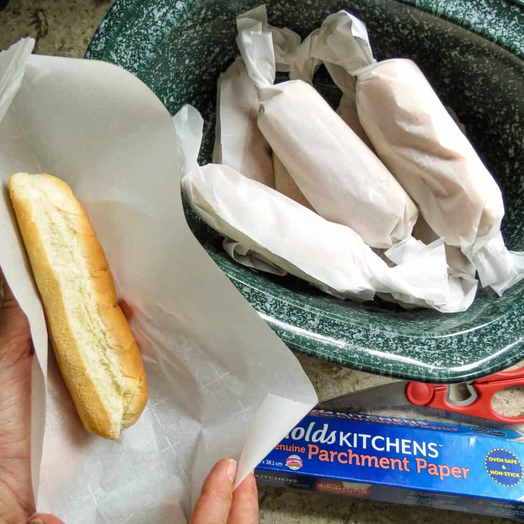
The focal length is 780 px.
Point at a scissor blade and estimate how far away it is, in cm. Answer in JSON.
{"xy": [369, 398], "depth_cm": 59.5}
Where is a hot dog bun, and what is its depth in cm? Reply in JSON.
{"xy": [79, 305], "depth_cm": 45.3}
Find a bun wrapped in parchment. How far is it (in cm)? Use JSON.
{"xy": [301, 234], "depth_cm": 48.3}
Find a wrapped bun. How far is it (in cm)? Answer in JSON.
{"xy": [325, 151], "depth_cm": 49.7}
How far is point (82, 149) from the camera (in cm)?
46.6
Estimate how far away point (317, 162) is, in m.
0.50
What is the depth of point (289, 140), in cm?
50.0
